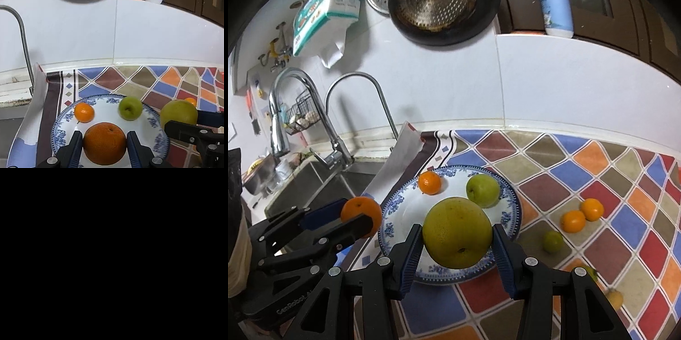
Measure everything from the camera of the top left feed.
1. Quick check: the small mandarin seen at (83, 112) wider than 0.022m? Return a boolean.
true
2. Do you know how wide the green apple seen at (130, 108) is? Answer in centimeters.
4.9cm
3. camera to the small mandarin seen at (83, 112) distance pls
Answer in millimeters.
258mm
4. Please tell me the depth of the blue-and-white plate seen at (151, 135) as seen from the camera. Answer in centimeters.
24.8cm
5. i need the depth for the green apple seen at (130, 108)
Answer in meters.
0.263m
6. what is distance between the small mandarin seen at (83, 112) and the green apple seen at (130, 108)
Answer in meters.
0.089m
